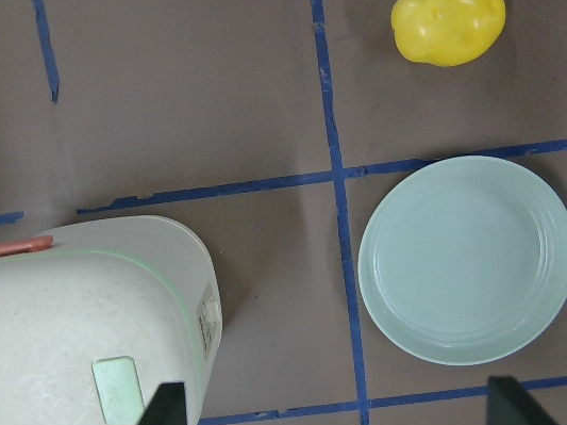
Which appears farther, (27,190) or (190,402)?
(27,190)

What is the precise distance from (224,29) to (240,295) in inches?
9.80

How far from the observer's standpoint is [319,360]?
0.497m

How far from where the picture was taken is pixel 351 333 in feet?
1.609

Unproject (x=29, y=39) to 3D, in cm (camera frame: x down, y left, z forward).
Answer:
(-15.4, 22.7, 44.4)

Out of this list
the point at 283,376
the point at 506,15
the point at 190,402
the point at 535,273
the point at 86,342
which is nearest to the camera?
the point at 86,342

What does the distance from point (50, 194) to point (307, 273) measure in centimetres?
25.6

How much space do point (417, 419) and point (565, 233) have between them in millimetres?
238

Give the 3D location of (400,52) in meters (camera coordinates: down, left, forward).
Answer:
(-0.142, -0.104, 0.432)

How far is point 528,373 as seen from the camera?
492 millimetres

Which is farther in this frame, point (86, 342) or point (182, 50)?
point (182, 50)

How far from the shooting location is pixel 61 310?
298 millimetres

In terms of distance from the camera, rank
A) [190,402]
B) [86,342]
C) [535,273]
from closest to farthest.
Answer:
[86,342] → [190,402] → [535,273]

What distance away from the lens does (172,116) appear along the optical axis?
45.2 centimetres

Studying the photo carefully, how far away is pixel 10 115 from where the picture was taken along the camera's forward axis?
0.458 m

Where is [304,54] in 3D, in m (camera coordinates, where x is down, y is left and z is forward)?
(-0.140, -0.019, 0.437)

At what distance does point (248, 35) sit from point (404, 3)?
0.137m

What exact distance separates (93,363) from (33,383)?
4.0 centimetres

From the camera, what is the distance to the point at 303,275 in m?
0.480

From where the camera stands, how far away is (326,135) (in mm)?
451

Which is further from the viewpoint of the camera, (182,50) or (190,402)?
(182,50)

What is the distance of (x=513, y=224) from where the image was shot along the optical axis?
0.454 metres

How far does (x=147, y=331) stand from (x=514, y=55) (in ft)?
1.245
